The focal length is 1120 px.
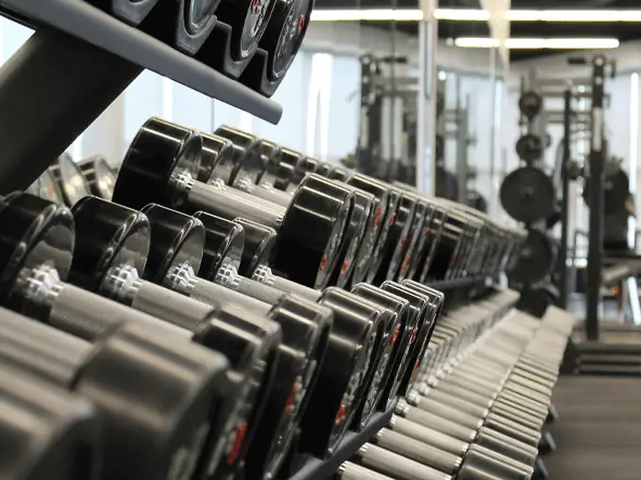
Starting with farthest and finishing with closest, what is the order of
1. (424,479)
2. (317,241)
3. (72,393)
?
1. (424,479)
2. (317,241)
3. (72,393)

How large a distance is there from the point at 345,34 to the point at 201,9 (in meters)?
3.15

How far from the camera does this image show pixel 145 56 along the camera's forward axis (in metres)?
0.88

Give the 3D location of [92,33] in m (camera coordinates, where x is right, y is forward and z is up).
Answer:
(-0.15, 0.78, 0.14)

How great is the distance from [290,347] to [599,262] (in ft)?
25.9

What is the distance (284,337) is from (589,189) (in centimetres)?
795

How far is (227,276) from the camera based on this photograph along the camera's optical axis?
116 cm

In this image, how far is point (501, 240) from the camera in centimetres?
479

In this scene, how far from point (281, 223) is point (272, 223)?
0.05 metres

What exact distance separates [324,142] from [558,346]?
1473mm

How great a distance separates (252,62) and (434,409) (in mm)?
1059

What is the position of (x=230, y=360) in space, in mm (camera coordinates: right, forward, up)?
(-55, 696, -74)

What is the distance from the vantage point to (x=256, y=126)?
111 inches

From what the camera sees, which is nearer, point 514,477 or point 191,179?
point 191,179

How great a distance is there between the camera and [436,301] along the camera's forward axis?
1.61 metres

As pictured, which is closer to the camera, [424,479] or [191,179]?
[191,179]

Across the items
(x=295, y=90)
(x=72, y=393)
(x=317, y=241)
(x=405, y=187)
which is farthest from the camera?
(x=295, y=90)

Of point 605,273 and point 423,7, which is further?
point 605,273

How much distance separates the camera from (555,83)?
9.82 metres

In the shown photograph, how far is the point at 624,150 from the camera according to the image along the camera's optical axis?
54.3 feet

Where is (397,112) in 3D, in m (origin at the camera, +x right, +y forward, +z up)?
(0.41, 5.99, 0.68)

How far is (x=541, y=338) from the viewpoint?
4.62 metres

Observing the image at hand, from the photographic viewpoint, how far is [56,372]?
579 mm
